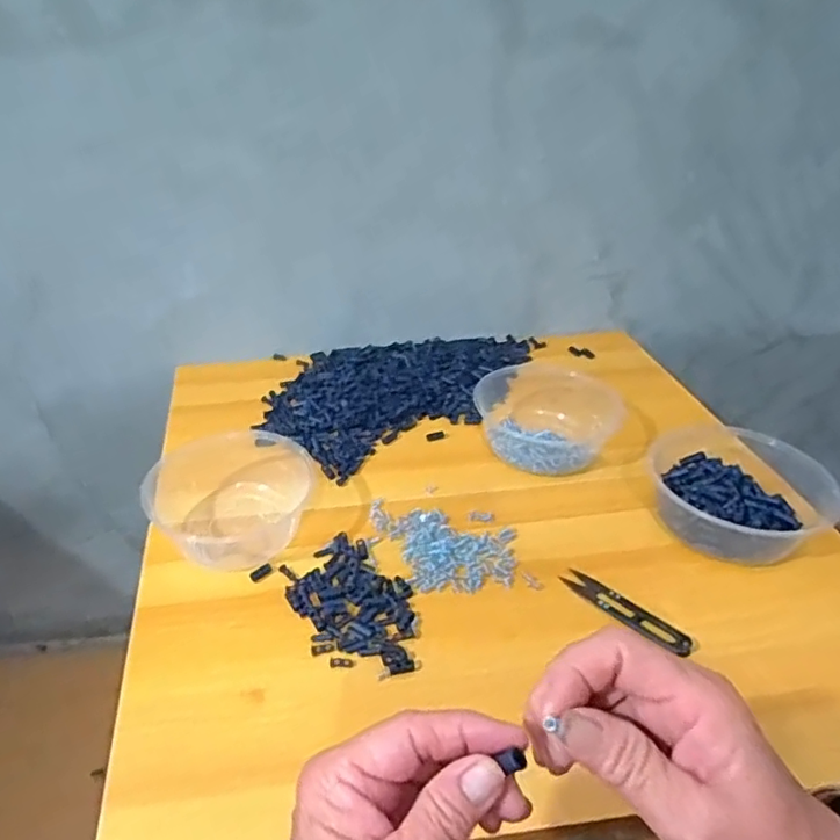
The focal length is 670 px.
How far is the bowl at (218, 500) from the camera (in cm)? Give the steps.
Endpoints: (140, 489), (316, 489)
Real size ≈ 15.9 cm
Size in pixels = 316 - 140 = 176 px
Distance from the camera = focal length · real size / size in pixels = 670 · 15.9 / 176 = 60.5 cm
